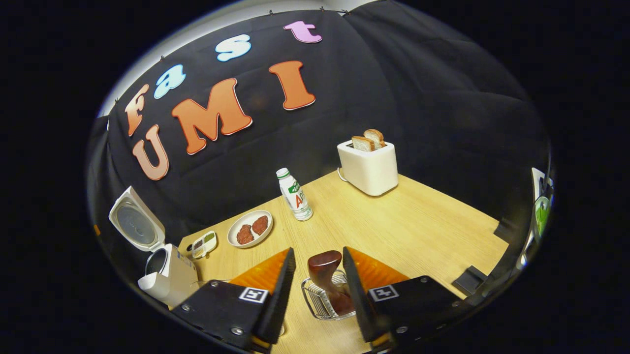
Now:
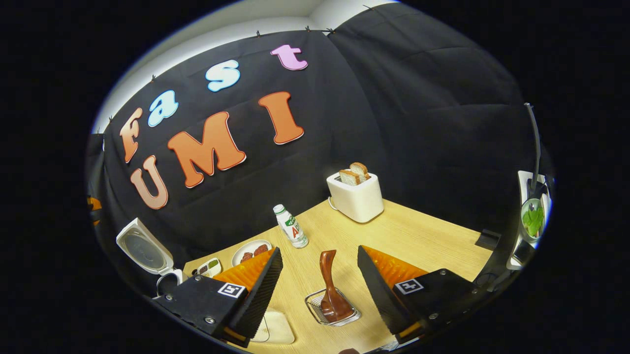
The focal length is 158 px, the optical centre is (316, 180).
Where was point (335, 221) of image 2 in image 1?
[344, 194]
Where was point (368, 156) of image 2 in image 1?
[383, 129]
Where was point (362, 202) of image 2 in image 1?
[375, 172]
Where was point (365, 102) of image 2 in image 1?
[382, 76]
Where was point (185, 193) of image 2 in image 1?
[186, 160]
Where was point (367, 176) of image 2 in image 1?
[383, 144]
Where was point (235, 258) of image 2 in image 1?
[231, 231]
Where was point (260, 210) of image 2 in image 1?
[264, 179]
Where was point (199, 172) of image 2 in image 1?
[201, 138]
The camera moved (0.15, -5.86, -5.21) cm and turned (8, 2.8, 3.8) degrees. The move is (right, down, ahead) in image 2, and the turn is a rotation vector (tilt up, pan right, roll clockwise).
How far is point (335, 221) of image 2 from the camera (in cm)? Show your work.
Match in image 1: (344, 194)
Lens distortion: too large to triangulate
Depth: about 59.7 cm
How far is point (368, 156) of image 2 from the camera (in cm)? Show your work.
Match in image 1: (383, 129)
Lens distortion: too large to triangulate
Depth: about 84.7 cm
